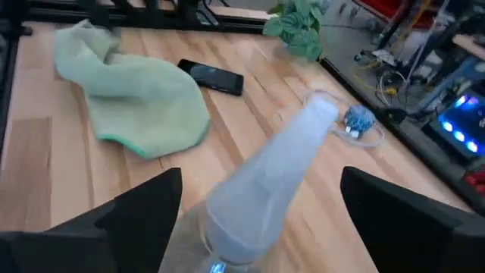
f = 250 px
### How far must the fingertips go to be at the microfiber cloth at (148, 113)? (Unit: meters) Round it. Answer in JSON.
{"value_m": 0.37}

